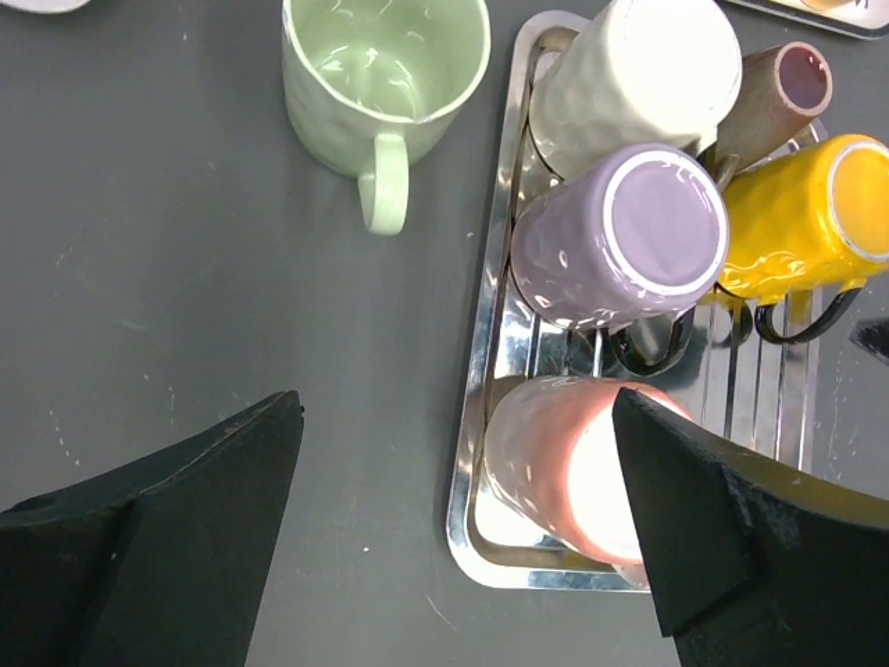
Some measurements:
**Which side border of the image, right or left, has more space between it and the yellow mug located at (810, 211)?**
left

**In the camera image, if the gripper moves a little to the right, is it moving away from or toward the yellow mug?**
toward

